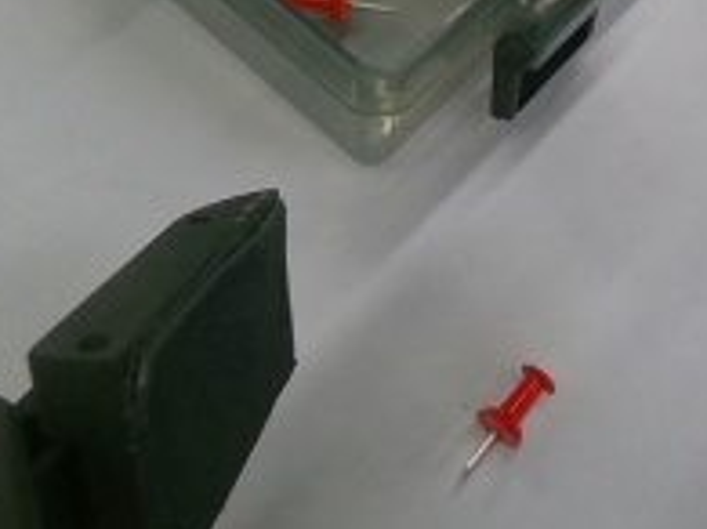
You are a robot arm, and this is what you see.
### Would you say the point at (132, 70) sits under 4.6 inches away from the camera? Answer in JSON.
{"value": false}

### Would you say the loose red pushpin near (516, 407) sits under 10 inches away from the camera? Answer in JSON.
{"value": true}

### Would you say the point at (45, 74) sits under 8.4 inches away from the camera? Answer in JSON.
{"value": true}

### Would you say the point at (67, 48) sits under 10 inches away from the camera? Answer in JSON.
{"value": true}

